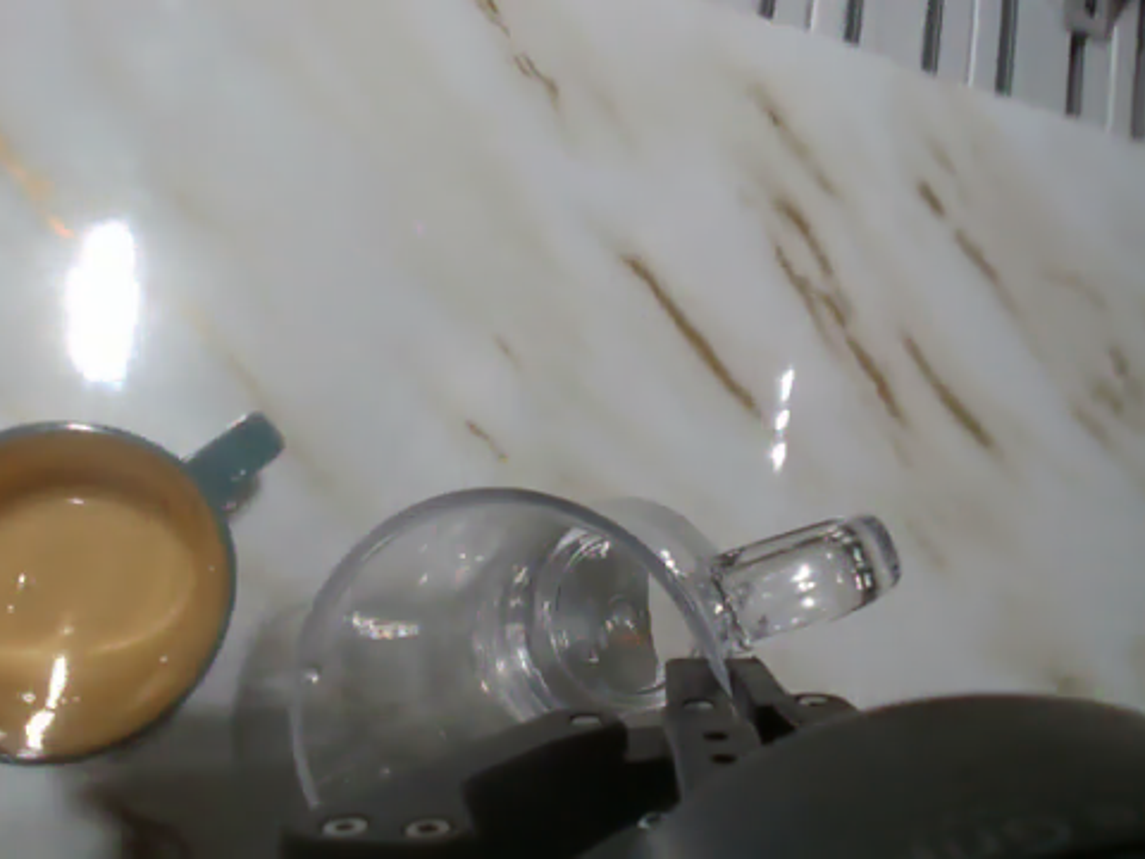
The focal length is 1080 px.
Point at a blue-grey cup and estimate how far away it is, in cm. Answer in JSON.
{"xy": [48, 581], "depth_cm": 35.2}
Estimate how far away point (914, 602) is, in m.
0.481
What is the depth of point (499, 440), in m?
0.415
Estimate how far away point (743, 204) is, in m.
0.460
